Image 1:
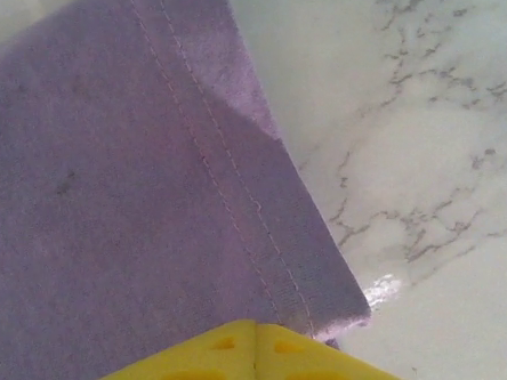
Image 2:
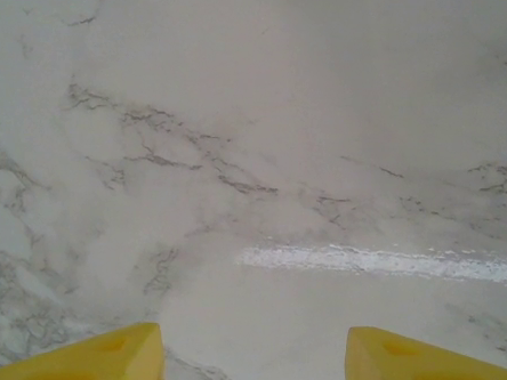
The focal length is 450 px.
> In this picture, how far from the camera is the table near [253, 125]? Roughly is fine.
~8 inches
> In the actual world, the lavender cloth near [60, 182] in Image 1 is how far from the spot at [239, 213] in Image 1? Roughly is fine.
~2 inches
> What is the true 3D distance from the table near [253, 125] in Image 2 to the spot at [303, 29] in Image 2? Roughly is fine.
~2 inches
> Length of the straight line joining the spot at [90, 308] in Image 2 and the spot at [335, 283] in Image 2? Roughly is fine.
~7 inches
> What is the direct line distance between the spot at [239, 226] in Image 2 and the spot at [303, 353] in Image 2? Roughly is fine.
~3 inches
